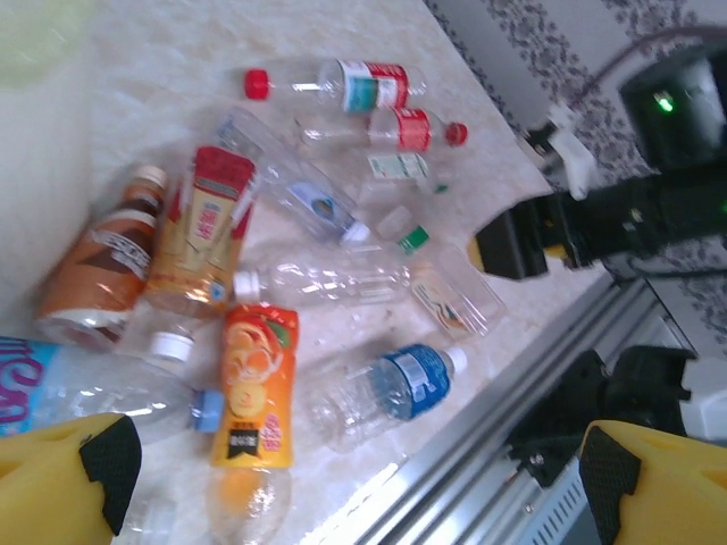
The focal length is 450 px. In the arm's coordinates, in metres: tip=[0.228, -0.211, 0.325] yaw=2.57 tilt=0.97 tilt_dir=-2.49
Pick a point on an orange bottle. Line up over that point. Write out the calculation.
Orange bottle: pixel (252, 386)
Spot straight below the gripper: (179, 469)
Offset right in the image ≈ 0.036 m
Offset up in the image ≈ 0.057 m
Image right, in the arm's axes = (cos(yaw), sin(yaw)) = (cos(2.57), sin(2.57)) = (-0.841, 0.541)
Image up, in the arm's axes = (-sin(yaw), cos(yaw)) = (-0.541, -0.841)
Move = offset right · image right + offset up · image up = 0.036 · (-0.841, 0.541) + 0.057 · (-0.541, -0.841) = (-0.061, -0.028) m
Target = tip + move = (0.228, -0.211) + (-0.061, -0.028) = (0.167, -0.239) m
Distance to move = √((-0.061)² + (-0.028)²) = 0.067 m
Lined up before the move (within 0.02 m)? 0.067 ≥ 0.02, so no
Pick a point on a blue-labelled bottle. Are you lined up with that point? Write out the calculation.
Blue-labelled bottle: pixel (398, 386)
Spot straight below the gripper: (179, 469)
Offset right in the image ≈ 0.166 m
Offset up in the image ≈ 0.071 m
Image right, in the arm's axes = (cos(yaw), sin(yaw)) = (cos(2.57), sin(2.57)) = (-0.841, 0.541)
Image up, in the arm's axes = (-sin(yaw), cos(yaw)) = (-0.541, -0.841)
Move = offset right · image right + offset up · image up = 0.166 · (-0.841, 0.541) + 0.071 · (-0.541, -0.841) = (-0.178, 0.030) m
Target = tip + move = (0.228, -0.211) + (-0.178, 0.030) = (0.050, -0.181) m
Distance to move = √((-0.178)² + 0.030²) = 0.181 m
Lined up (within 0.02 m)? 0.181 ≥ 0.02, so no
